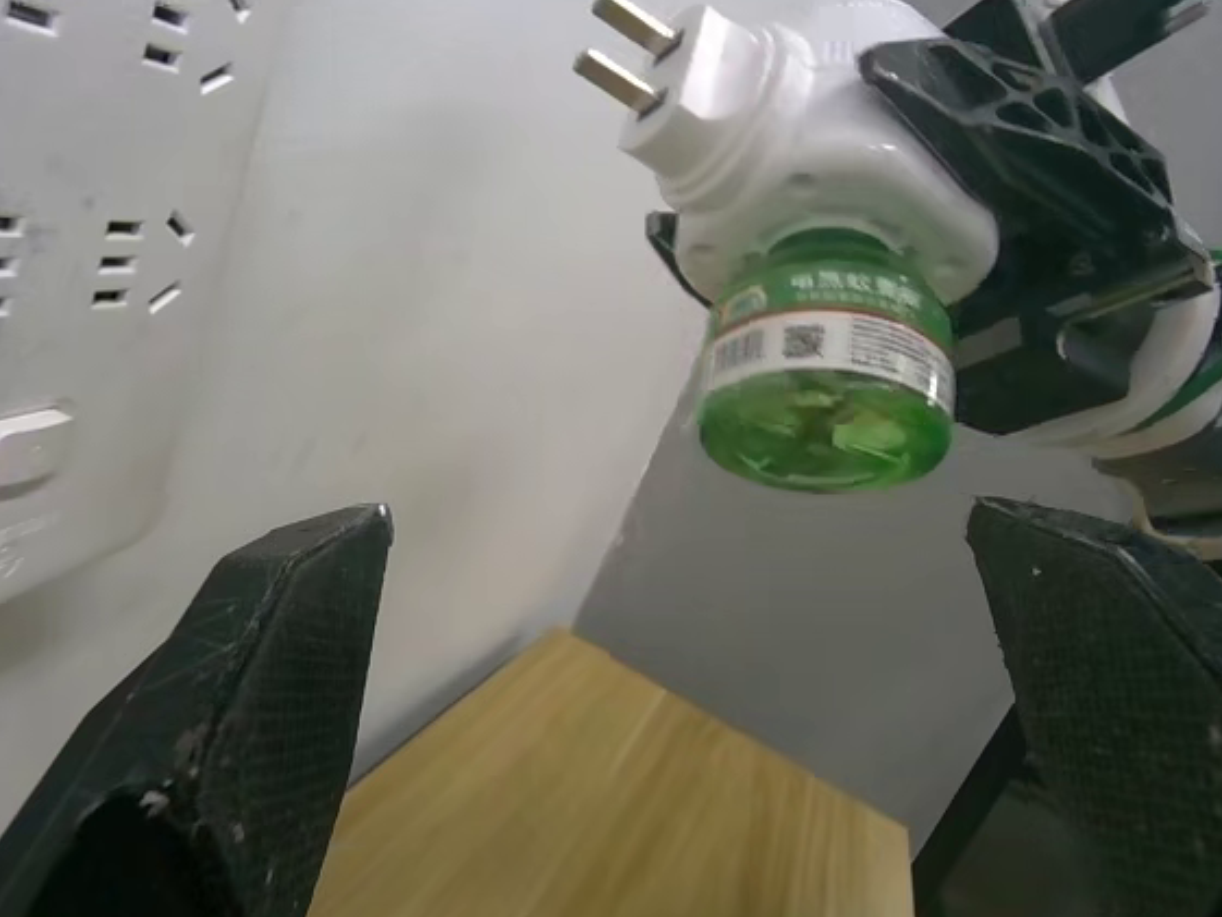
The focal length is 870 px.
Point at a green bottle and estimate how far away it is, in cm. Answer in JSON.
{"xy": [824, 360], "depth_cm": 13.0}
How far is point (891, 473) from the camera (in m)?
0.15
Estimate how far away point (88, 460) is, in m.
0.17
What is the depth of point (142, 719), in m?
0.06
